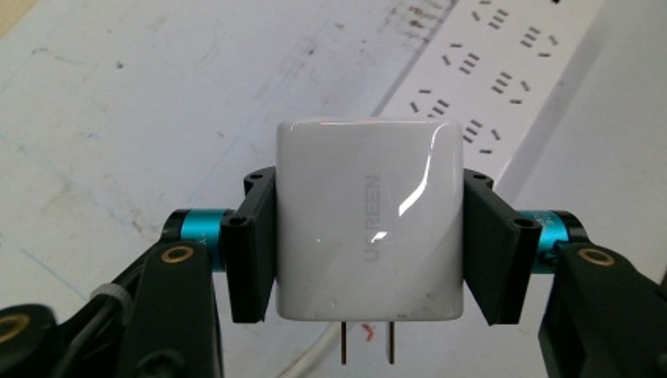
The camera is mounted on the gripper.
How far away does the point at (x=645, y=117) sit from the point where this was shot?
a. 108 millimeters
b. 165 millimeters
c. 70 millimeters
d. 254 millimeters
d
Depth to the point at (x=354, y=100), please.
a. 1185 millimeters
b. 552 millimeters
c. 257 millimeters
c
How much is the distance from the point at (x=502, y=40) to the point at (x=645, y=117)?
a. 128 millimeters
b. 35 millimeters
c. 19 millimeters
d. 67 millimeters
a
I need the actual distance from the point at (x=225, y=177) to the point at (x=354, y=100), not the on-screen one.
a. 162 millimeters
b. 76 millimeters
c. 111 millimeters
c
camera to the point at (x=631, y=252) distance pls
a. 671 millimeters
b. 234 millimeters
c. 472 millimeters
d. 332 millimeters
b
Give the 3D distance separating the point at (x=170, y=177) and the point at (x=631, y=252).
a. 665 millimeters
b. 327 millimeters
c. 161 millimeters
d. 79 millimeters
b
